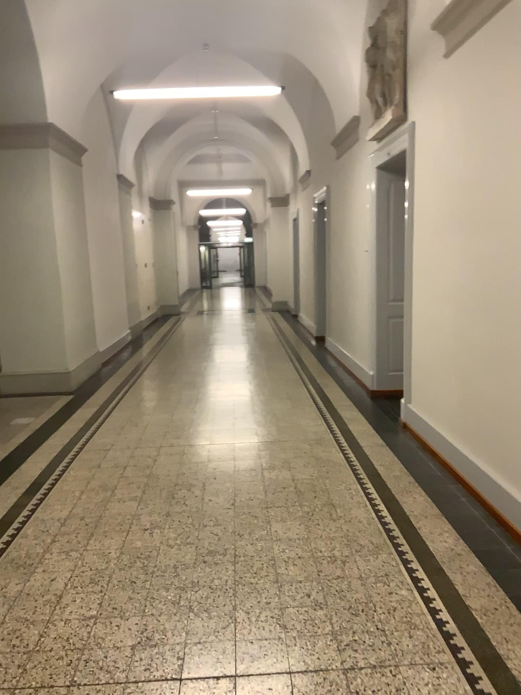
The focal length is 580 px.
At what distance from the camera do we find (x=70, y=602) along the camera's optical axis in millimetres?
2584

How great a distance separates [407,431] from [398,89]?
2.79 m

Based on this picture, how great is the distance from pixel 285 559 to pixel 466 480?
57.9 inches

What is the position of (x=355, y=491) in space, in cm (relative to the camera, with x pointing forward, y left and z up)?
(368, -61, -96)

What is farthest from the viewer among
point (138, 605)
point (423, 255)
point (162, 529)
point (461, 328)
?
point (423, 255)

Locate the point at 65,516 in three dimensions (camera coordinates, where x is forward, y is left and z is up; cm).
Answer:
(344, 115, -104)

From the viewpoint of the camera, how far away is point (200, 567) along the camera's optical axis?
9.30ft

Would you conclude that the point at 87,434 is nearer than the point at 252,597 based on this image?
No

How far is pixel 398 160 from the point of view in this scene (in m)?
4.75

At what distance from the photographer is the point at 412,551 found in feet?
9.63

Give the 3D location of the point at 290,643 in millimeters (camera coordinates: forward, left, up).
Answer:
(2266, -121, -1187)

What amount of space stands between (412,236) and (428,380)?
3.64 ft

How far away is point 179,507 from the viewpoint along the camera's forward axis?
351cm

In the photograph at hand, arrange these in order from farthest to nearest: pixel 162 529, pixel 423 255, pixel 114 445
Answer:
pixel 114 445 > pixel 423 255 > pixel 162 529

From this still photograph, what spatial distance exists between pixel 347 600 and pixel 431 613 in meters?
0.35

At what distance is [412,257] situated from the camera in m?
4.44

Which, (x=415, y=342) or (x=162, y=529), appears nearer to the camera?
(x=162, y=529)

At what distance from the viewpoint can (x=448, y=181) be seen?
388cm

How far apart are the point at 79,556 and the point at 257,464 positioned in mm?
1530

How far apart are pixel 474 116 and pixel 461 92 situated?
27 cm

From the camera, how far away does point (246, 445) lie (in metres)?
4.59

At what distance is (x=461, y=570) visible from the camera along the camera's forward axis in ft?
9.05
